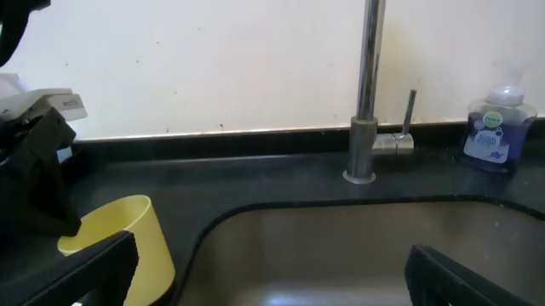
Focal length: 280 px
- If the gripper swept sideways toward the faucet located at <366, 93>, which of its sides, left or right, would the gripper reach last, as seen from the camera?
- Right
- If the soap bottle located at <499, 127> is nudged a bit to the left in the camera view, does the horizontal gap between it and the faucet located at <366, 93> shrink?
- Yes
